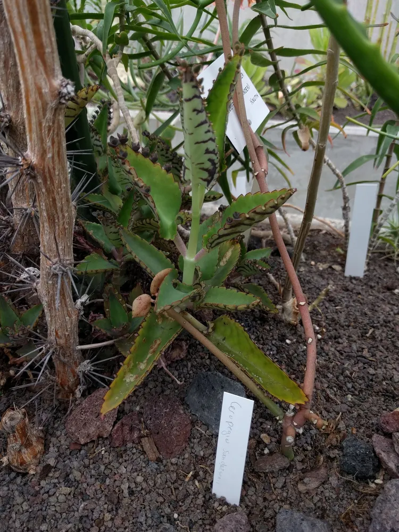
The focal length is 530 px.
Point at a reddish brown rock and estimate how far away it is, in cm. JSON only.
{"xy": [167, 424], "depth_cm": 48.2}
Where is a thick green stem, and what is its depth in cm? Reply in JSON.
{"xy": [318, 157], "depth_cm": 50.0}
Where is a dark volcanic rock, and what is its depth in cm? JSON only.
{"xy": [210, 396], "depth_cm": 49.2}
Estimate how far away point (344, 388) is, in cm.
53.2
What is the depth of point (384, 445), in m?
0.46
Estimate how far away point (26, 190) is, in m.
0.47
